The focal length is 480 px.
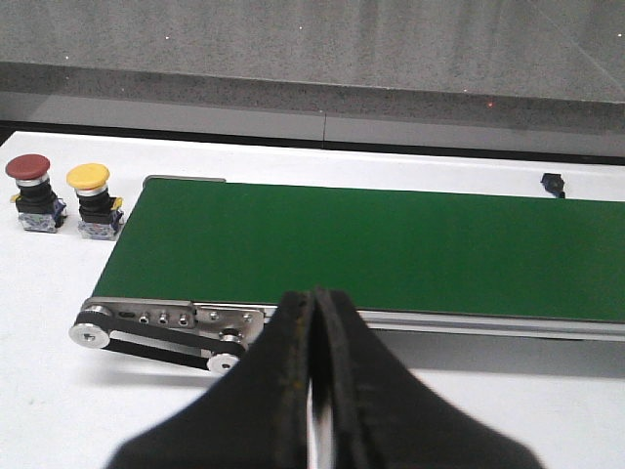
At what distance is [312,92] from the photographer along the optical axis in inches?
23.80

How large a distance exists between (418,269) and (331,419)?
325mm

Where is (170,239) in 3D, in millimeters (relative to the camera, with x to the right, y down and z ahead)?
(-122, 23, 409)

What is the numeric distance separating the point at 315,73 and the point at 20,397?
0.46 meters

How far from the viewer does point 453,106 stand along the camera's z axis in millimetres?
606

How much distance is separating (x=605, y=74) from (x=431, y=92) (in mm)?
256

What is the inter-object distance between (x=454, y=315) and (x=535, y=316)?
0.200 ft

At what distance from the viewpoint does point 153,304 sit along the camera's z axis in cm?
35.3

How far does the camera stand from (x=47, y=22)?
0.70 metres

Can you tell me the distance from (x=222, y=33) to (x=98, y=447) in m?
0.56

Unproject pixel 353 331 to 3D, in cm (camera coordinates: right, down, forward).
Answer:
(0.8, 2.4, 9.6)

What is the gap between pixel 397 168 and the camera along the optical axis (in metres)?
0.63

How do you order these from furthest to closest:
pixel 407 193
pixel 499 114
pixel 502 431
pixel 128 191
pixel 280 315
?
1. pixel 499 114
2. pixel 128 191
3. pixel 407 193
4. pixel 502 431
5. pixel 280 315

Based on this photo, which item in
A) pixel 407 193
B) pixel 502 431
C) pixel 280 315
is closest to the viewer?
pixel 280 315

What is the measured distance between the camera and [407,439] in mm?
62

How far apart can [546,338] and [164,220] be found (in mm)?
331

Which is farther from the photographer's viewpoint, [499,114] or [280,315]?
[499,114]

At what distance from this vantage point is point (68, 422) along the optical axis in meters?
0.35

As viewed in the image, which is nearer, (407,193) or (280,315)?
(280,315)

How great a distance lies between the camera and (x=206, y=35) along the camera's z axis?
2.289 feet

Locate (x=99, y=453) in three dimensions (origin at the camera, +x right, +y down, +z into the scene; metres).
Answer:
(-0.150, 0.169, 0.338)

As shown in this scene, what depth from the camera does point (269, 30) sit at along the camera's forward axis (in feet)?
2.39

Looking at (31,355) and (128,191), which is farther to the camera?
(128,191)
